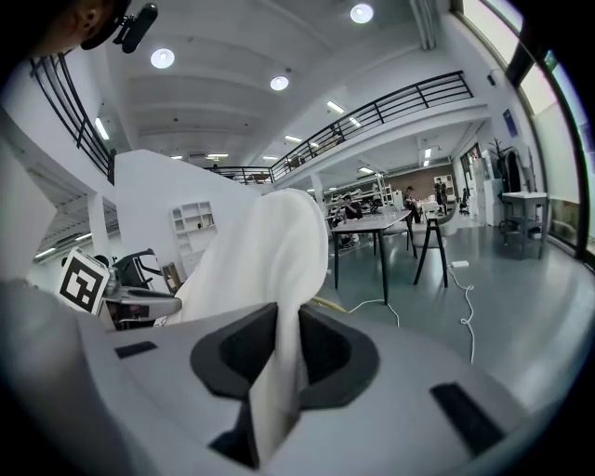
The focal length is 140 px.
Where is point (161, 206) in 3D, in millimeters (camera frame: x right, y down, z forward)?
(-2803, -675, 2385)

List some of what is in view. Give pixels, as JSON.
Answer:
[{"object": "cushion", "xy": [269, 250]}]

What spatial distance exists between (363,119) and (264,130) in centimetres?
419.6

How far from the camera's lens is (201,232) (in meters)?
2.957

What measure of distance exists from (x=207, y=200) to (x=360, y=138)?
13.625ft

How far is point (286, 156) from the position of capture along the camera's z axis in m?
5.128

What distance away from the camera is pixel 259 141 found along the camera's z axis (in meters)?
5.831

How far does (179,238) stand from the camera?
103.76 inches

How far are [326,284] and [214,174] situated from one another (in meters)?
3.623

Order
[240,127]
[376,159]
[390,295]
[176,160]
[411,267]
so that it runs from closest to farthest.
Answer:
[390,295] < [411,267] < [176,160] < [376,159] < [240,127]

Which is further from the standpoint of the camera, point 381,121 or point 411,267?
point 381,121

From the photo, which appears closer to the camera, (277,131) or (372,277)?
(372,277)

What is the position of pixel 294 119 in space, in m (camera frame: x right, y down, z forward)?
(0.165, -4.462, 4.363)

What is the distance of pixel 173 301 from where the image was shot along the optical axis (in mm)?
190

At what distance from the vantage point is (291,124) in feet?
14.885

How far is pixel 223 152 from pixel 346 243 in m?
7.221

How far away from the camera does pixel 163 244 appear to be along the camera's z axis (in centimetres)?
241.7

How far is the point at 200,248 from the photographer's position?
2.918 m
